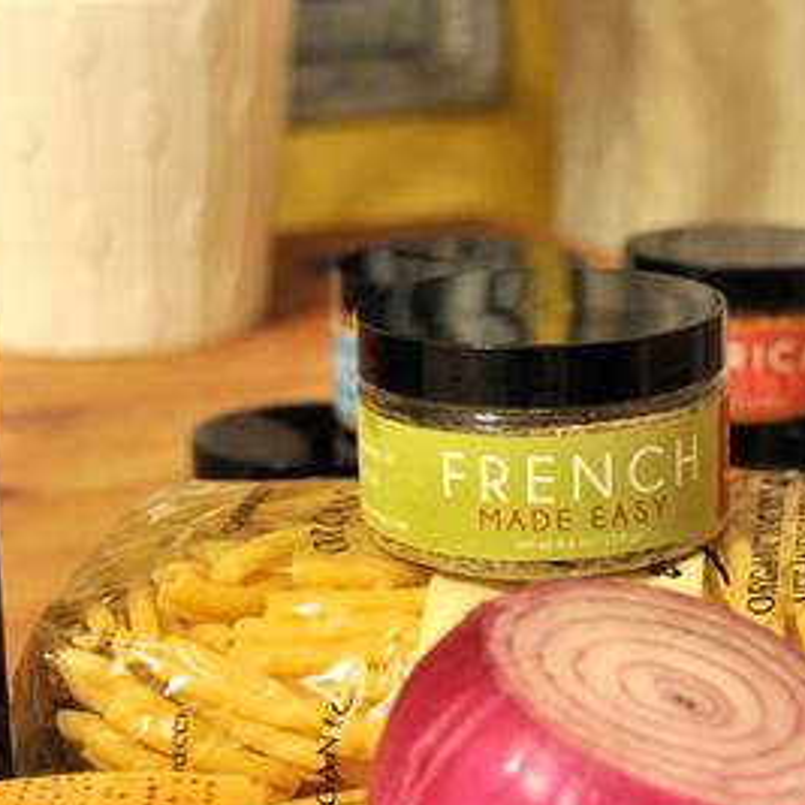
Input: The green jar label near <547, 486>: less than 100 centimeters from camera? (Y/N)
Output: Y.
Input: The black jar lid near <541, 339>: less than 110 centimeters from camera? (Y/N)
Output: Y.
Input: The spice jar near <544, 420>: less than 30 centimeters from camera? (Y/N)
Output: N.
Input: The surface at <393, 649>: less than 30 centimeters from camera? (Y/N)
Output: N.
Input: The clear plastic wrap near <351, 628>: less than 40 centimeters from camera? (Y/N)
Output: N.
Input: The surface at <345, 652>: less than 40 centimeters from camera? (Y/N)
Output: N.
